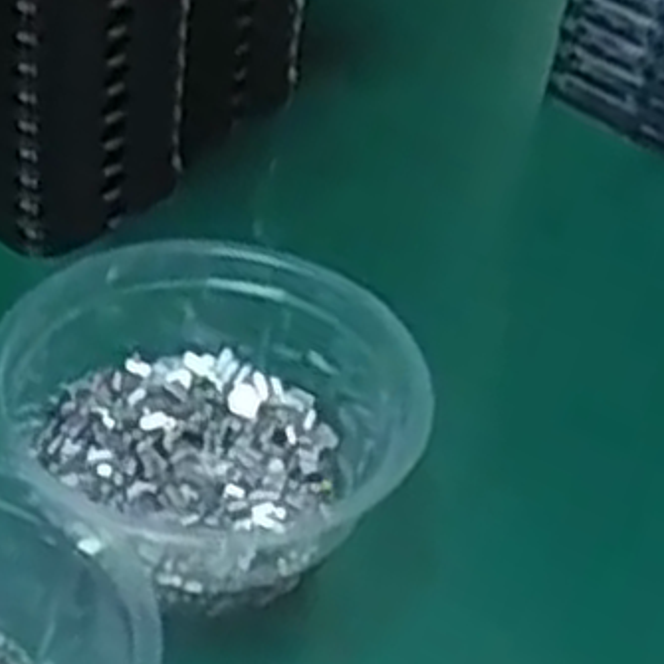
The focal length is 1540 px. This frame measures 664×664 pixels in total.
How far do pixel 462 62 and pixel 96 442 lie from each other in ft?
0.97

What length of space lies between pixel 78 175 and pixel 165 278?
0.302 ft

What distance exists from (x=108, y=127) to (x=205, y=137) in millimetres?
57

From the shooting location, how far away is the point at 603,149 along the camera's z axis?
1.976 ft

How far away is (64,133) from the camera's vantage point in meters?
0.49

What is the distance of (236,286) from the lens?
0.43 metres

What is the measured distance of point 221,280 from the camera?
16.92 inches

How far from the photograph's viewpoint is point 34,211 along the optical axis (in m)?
0.50

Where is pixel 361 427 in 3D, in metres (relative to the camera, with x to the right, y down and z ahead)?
(0.008, 0.027, 0.430)

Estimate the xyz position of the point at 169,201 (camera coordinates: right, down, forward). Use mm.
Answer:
(-56, -45, 531)

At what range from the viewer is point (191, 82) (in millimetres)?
530

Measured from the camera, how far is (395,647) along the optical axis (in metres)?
0.42

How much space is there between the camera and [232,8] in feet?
1.74

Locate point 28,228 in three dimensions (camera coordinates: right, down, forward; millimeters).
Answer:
(-100, -34, 504)

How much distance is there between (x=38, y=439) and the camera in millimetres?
406

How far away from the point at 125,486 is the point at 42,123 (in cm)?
13.6
